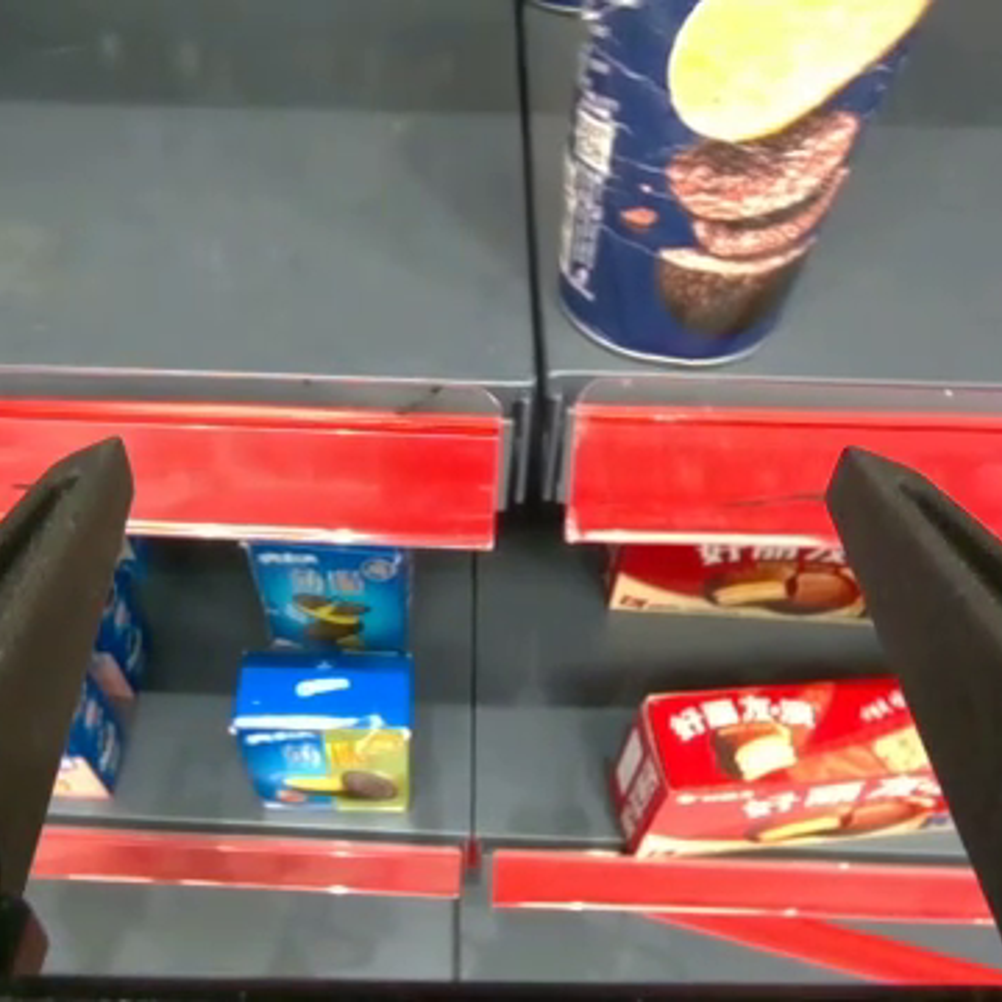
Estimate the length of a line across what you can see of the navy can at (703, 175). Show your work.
Actual size ≈ 7.2 cm
Opposite edges: (565, 168), (843, 184)
Size in the image = √((843 − 565)² + (184 − 168)²) = 278 px
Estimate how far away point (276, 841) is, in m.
0.70
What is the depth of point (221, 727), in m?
0.74
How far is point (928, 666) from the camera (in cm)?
10.2
